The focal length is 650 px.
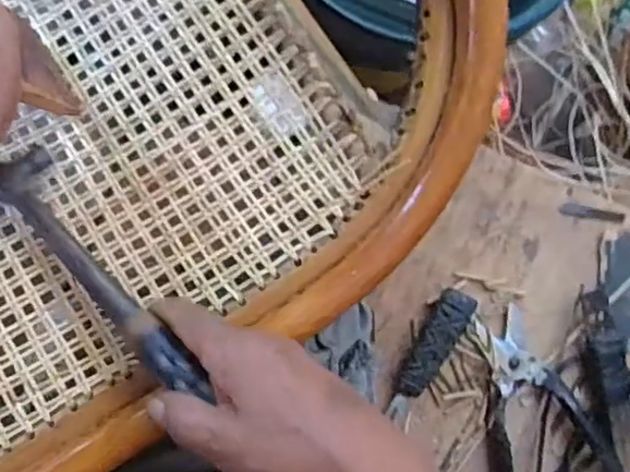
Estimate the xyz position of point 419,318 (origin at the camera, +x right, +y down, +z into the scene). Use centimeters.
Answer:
(8.0, 6.7, 51.9)

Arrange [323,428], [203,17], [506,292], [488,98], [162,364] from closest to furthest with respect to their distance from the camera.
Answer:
[323,428]
[162,364]
[488,98]
[203,17]
[506,292]

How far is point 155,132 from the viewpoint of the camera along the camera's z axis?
40.3 cm

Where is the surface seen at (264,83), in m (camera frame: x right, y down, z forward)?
(-0.033, -0.090, 0.407)

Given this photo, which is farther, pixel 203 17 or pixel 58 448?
pixel 203 17

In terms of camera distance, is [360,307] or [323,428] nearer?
[323,428]

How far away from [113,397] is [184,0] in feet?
0.820

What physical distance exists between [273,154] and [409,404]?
24.9 cm

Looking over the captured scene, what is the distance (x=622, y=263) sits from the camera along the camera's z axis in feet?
1.851

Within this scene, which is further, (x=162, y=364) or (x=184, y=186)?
(x=184, y=186)

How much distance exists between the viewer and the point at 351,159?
15.45 inches

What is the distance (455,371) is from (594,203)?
0.178 meters

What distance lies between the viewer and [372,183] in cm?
38.8

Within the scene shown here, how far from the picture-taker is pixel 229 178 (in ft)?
1.294

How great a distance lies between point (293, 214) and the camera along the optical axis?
1.274 feet

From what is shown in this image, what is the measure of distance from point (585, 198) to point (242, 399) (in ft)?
1.278

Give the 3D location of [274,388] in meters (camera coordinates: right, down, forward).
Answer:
(-0.018, 0.067, 0.277)

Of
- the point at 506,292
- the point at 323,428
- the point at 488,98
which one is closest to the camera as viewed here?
the point at 323,428

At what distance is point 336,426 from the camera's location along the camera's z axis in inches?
10.97

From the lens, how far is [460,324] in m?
0.504

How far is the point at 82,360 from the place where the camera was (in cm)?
36.0

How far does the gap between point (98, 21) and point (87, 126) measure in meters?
0.072

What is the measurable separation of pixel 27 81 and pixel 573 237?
1.395ft
